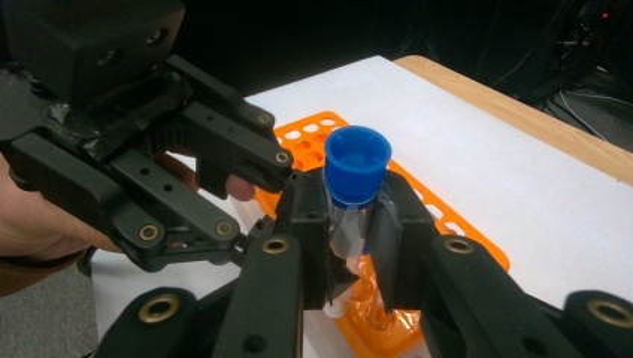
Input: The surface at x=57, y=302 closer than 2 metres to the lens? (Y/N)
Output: Y.
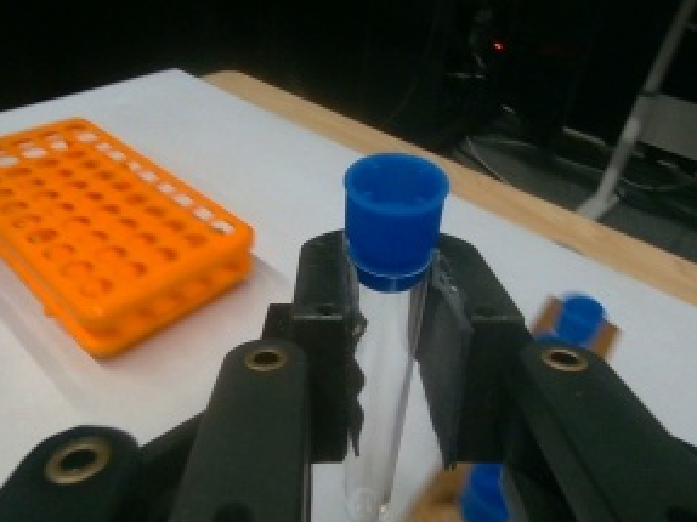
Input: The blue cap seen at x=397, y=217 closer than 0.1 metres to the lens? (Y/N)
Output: Y.
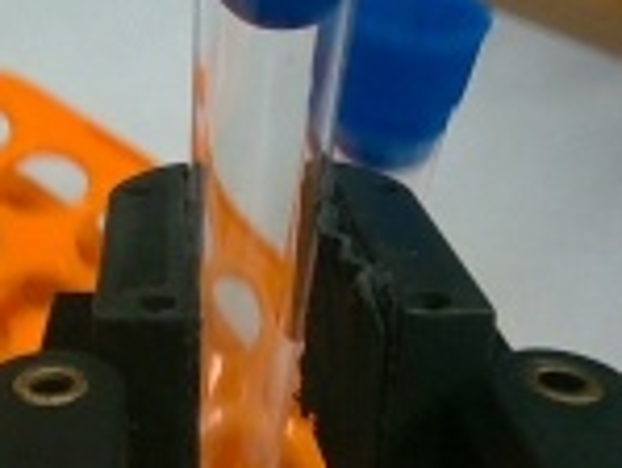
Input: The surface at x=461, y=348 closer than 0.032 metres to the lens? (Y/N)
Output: N.
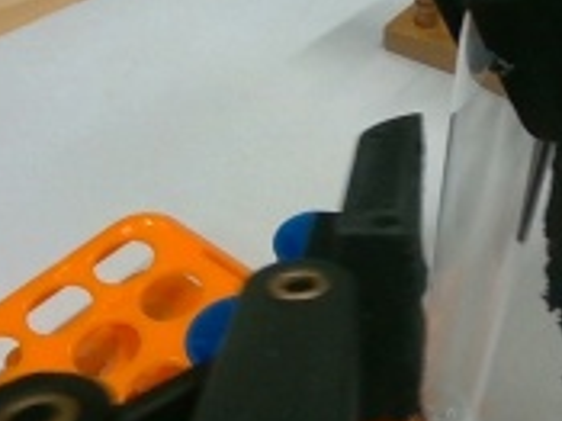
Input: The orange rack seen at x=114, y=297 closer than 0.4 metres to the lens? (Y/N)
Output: Y.
